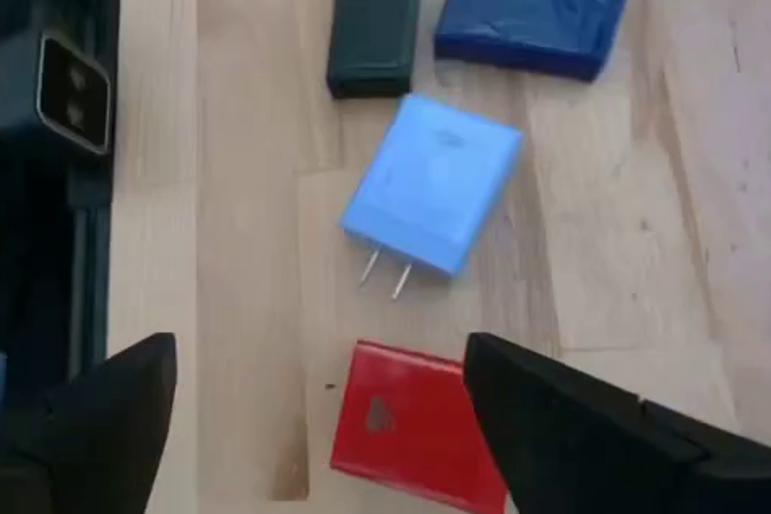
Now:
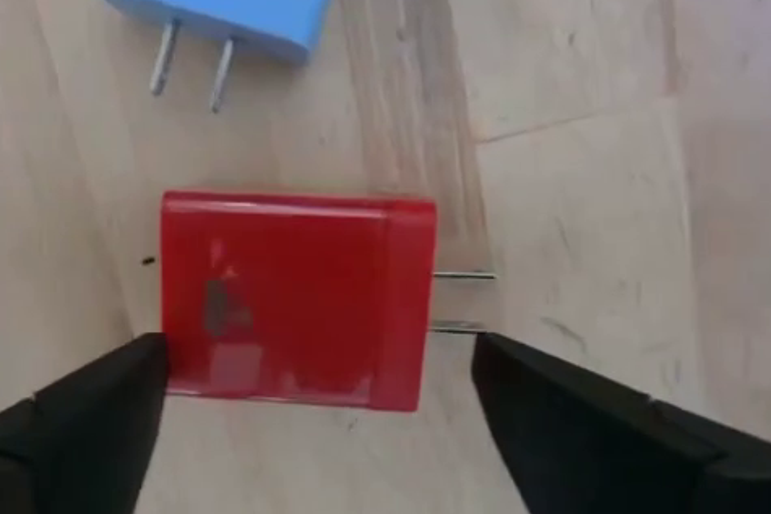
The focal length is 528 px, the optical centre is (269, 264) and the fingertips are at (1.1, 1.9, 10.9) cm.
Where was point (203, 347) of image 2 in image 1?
[361, 438]
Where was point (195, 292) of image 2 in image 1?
[364, 403]
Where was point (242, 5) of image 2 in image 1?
[421, 247]
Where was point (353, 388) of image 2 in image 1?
[455, 492]
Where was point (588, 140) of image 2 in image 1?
[650, 362]
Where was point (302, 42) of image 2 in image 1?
[451, 272]
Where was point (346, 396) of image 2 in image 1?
[451, 497]
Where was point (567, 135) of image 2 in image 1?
[632, 356]
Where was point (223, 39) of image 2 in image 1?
[406, 263]
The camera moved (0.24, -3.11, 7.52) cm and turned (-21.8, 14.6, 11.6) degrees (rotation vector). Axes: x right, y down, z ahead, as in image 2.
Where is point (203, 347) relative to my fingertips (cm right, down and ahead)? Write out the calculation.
In image 1: (361, 438)
Lens distortion: small
Without the rotation = (361, 438) rotated by (21.8, -14.6, -11.6) degrees = (235, 223)
Parallax in y = 223 - 347 = -124 px
Pixels from centre = 223 - 264 = -41 px
Depth = (focal length · move down - pixels from centre · move ahead) / parallax = (528 · (-3.11) - (-41) · 7.52) / (-124) = (-1642.08 - (-308.32)) / (-124) = -1333.76 / (-124) = 10.8 cm
Right of the camera = (x - centre x) · depth / focal length = (203 - 269) · 10.8 / 528 = -1.4 cm
Down from the camera = (y - centre y) · depth / focal length = (347 - 264) · 10.8 / 528 = 1.7 cm
Offset = (right, down, depth) - fingertips = (-1.4, 1.7, 10.8) - (1.1, 1.9, 10.9) = (-2.5, -0.2, -0.1) cm
Is that point where the fingertips would close? maybe
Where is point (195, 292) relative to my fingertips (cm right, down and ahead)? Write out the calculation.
In image 1: (364, 403)
Lens distortion: small
Without the rotation = (364, 403) rotated by (21.8, -14.6, -11.6) degrees = (232, 191)
Parallax in y = 191 - 292 = -101 px
Pixels from centre = 191 - 264 = -73 px
Depth = (focal length · move down - pixels from centre · move ahead) / parallax = (528 · (-3.11) - (-73) · 7.52) / (-101) = (-1642.08 - (-548.96)) / (-101) = -1093.12 / (-101) = 10.8 cm
Right of the camera = (x - centre x) · depth / focal length = (195 - 269) · 10.8 / 528 = -1.5 cm
Down from the camera = (y - centre y) · depth / focal length = (292 - 264) · 10.8 / 528 = 0.6 cm
Offset = (right, down, depth) - fingertips = (-1.5, 0.6, 10.8) - (1.1, 1.9, 10.9) = (-2.6, -1.3, -0.1) cm
Is that point where the fingertips would close? maybe
